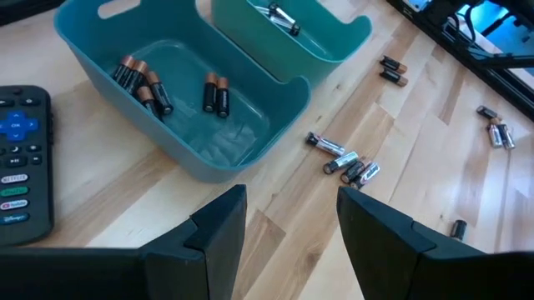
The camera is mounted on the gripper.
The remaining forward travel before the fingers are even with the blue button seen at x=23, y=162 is 0.096 m.
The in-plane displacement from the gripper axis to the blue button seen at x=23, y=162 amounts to 0.202 m to the left and 0.023 m down.
